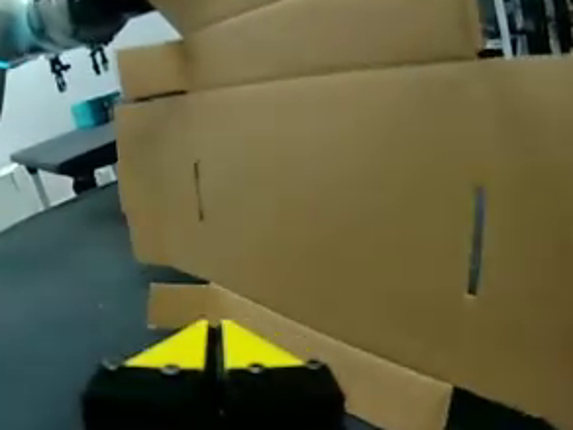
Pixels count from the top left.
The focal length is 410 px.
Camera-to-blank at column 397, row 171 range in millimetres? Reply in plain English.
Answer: I'd say 172 mm.
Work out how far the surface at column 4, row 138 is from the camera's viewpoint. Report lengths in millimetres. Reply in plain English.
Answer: The surface at column 4, row 138 sits about 2456 mm away.
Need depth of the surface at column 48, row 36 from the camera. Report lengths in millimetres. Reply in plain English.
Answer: I'd estimate 364 mm.
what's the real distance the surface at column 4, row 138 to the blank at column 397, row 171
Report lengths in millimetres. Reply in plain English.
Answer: Looks like 3137 mm.
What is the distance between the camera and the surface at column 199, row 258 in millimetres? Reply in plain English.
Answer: About 297 mm.
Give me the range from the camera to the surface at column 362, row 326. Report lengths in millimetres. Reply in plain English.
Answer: Around 208 mm.
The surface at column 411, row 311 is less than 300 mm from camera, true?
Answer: Yes
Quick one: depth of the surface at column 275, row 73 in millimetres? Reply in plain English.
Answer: It's roughly 207 mm from the lens.
